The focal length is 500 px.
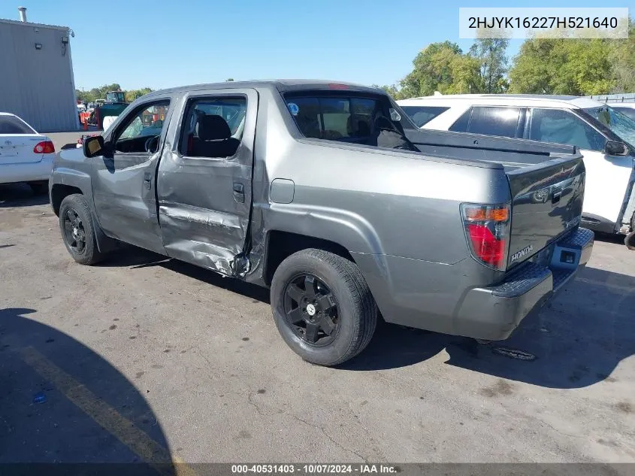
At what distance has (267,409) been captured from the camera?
3.02 m

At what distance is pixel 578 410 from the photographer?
9.88 feet

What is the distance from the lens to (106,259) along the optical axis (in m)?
5.71

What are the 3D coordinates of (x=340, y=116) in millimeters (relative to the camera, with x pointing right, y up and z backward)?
(196, 1026, -4207)

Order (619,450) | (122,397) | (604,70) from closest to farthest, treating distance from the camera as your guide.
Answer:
1. (619,450)
2. (122,397)
3. (604,70)

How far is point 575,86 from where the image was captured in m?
40.0

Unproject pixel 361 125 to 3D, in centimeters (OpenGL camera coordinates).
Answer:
(39, 100, -443)

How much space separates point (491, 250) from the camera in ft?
8.83

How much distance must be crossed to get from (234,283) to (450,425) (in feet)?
9.42

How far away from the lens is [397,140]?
4.65m

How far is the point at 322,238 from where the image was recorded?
10.6ft

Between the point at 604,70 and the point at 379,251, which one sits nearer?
the point at 379,251

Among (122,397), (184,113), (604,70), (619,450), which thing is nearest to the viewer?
(619,450)

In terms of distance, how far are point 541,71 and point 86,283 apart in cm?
4437

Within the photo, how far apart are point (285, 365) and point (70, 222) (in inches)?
139

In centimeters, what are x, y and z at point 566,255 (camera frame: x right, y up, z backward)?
(179, -12, -359)

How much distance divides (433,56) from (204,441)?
79300 mm

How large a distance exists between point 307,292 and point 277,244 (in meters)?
0.46

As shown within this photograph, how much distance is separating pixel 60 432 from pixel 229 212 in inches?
70.4

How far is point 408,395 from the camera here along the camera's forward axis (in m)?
3.17

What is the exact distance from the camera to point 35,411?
2.98m

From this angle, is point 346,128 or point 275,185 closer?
point 275,185

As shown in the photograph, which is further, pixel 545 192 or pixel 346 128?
pixel 346 128
